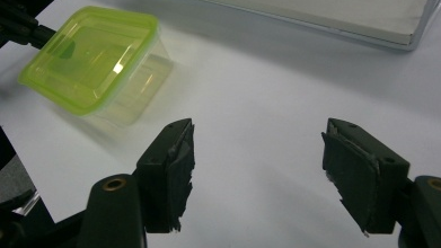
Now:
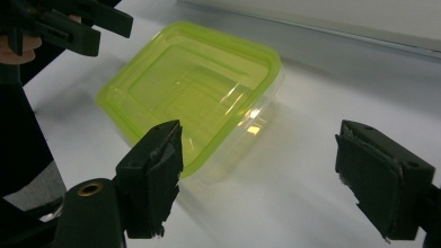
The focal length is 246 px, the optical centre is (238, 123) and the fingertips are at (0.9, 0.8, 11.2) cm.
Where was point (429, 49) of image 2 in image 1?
[338, 29]
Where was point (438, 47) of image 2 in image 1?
[349, 29]
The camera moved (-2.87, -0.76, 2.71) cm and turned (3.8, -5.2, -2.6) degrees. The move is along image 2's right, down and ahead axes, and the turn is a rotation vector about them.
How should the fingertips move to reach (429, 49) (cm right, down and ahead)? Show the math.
In image 1: (338, 29)
Lens distortion: small
Without the rotation = (338, 29) rotated by (-3.8, 5.2, 2.6) degrees = (366, 49)
Shift in x = 366 - 429 = -63 px
Pixels from centre = 366 - 238 = 128 px
Depth = (focal length × move right - pixels from centre × move ahead) / shift = (246 × (-2.87) - 128 × 2.71) / (-63) = (-706.02 - 346.88) / (-63) = -1052.9 / (-63) = 16.7 cm
Right of the camera ≈ 13.1 cm
Down from the camera ≈ -5.1 cm
Offset = (right, down, depth) - fingertips = (13.1, -5.1, 16.7) - (0.9, 0.8, 11.2) = (12.2, -5.9, 5.5) cm
If I closed now, would that point be between the fingertips? no
